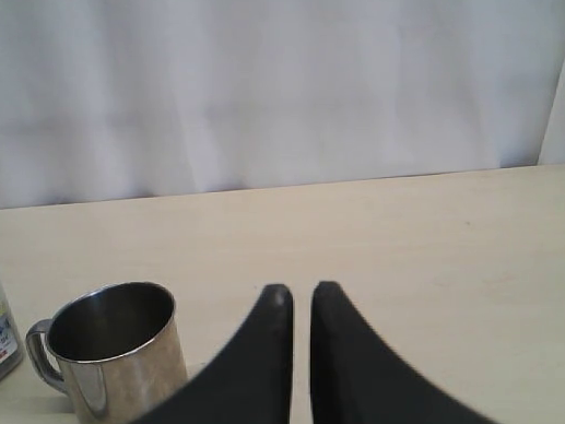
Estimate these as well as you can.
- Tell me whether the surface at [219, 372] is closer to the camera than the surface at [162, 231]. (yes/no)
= Yes.
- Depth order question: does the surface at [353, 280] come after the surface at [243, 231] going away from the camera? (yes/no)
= No.
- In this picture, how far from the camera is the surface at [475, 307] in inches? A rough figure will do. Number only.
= 18
